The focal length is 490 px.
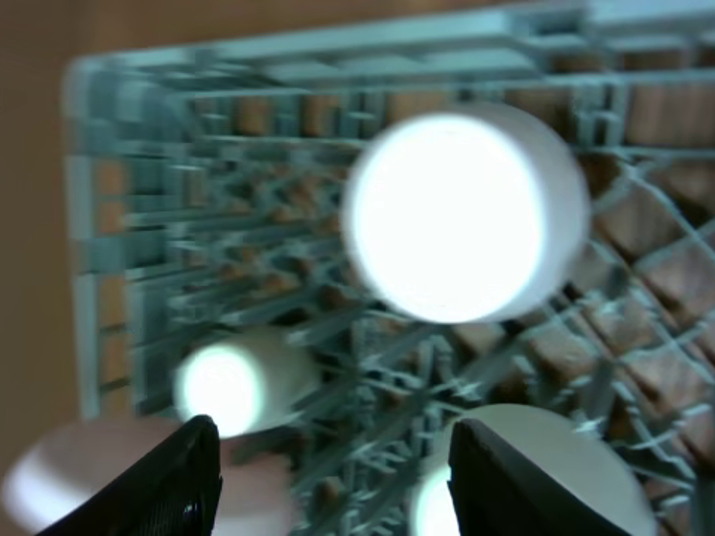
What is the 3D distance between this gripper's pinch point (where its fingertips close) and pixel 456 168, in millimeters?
150

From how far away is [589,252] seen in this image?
27.2cm

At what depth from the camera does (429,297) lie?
0.229 meters

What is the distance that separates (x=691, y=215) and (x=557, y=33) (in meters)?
0.119

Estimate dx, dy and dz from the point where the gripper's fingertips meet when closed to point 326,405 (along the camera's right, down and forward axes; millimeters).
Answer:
(-16, 56, 224)

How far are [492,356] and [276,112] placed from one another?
0.235m

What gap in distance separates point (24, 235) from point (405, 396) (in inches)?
17.23

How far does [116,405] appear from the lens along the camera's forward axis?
1.386 ft

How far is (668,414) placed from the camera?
264mm

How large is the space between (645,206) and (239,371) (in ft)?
0.794

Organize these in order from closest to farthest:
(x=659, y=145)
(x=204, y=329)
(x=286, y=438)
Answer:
(x=659, y=145), (x=286, y=438), (x=204, y=329)

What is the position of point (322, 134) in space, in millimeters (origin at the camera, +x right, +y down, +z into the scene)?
(-26, -96, 347)

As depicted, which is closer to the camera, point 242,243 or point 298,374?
point 298,374

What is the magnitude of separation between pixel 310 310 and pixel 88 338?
0.627 ft

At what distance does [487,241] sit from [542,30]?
89 mm

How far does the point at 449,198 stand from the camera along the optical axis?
0.217 metres

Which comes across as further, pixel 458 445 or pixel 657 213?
pixel 657 213

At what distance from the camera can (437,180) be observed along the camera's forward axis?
0.219 m

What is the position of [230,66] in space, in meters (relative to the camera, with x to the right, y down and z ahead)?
(-0.080, -0.127, 0.300)

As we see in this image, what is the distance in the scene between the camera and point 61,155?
1.689 feet

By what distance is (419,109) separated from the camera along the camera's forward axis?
310 mm

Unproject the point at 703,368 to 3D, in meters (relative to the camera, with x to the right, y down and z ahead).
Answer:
(0.174, 0.051, 0.251)

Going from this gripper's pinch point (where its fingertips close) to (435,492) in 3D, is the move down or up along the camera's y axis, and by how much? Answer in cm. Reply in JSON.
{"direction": "down", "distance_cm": 7.3}

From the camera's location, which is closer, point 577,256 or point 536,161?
point 536,161

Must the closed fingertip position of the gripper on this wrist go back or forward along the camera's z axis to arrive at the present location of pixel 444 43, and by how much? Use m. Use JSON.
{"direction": "forward", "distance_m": 0.127}

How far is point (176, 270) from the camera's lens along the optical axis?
443mm

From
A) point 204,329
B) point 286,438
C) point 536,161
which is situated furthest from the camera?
point 204,329
